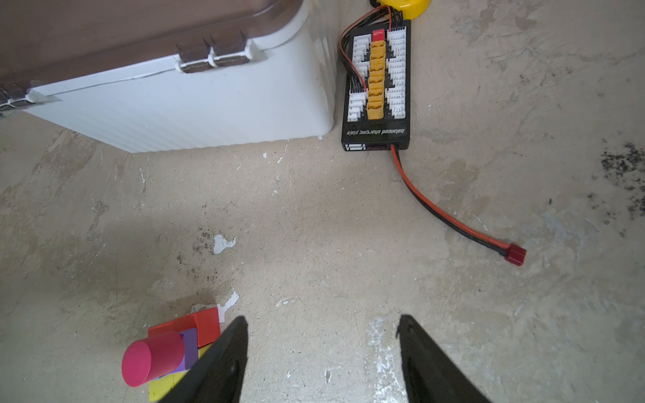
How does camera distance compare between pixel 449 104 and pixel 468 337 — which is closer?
pixel 468 337

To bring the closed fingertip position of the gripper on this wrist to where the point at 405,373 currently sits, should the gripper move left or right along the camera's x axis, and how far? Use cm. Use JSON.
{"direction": "right", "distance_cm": 3.3}

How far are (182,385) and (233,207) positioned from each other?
0.741 ft

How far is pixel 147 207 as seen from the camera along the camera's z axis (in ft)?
1.017

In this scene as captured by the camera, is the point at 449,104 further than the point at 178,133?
No

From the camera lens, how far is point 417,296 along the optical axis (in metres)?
0.200

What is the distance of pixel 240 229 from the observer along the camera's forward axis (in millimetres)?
263

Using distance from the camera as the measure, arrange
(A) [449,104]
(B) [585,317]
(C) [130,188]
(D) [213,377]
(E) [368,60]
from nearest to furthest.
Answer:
(D) [213,377] < (B) [585,317] < (A) [449,104] < (E) [368,60] < (C) [130,188]

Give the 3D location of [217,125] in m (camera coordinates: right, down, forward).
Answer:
(-0.108, -0.073, 0.237)

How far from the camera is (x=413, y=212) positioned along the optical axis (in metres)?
0.217

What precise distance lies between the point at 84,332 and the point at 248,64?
0.376m

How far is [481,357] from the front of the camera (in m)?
0.178

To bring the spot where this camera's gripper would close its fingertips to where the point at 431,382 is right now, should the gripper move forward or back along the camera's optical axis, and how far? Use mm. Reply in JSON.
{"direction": "back", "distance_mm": 27}

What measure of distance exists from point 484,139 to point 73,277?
53.5 centimetres

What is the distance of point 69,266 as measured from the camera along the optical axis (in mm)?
324

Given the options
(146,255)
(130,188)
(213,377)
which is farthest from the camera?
(130,188)

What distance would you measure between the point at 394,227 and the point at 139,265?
0.317 meters

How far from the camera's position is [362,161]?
24.3cm

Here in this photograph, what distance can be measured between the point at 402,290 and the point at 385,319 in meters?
0.028

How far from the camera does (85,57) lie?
0.164 meters

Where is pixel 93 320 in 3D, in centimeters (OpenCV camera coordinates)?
(-29.3, 14.5, 29.0)

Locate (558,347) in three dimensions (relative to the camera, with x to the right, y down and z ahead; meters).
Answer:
(0.176, 0.103, 0.168)

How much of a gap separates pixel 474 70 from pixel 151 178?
419mm

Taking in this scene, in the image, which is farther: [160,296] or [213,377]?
[160,296]

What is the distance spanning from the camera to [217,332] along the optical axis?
0.774 ft

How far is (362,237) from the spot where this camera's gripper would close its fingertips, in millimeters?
137

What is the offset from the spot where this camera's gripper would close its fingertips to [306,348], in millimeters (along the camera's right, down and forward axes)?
(-13, 81, 120)
